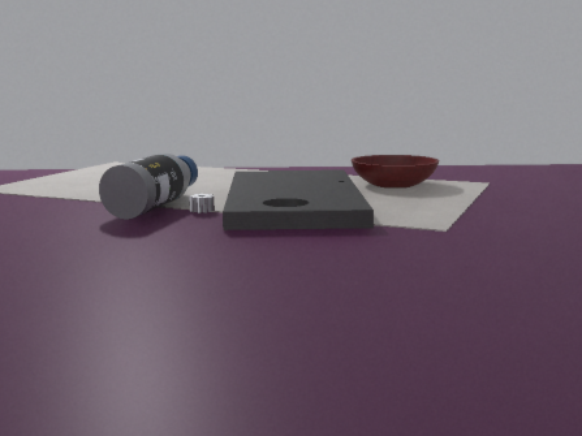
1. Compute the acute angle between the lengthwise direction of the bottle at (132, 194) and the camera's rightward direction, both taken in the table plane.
74 deg
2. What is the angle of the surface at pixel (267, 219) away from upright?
0 deg
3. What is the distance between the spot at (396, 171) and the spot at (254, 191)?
146 mm
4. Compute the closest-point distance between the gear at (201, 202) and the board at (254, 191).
12 mm
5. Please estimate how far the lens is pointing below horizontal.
12 deg
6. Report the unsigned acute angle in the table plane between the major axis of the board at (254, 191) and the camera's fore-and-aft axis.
2 deg
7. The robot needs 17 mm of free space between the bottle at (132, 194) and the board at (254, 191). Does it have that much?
yep
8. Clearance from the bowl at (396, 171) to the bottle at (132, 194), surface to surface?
151 mm
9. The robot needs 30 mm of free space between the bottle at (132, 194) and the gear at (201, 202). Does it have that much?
nope
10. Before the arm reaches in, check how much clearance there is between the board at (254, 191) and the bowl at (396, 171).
9 mm
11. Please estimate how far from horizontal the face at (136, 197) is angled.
90 deg
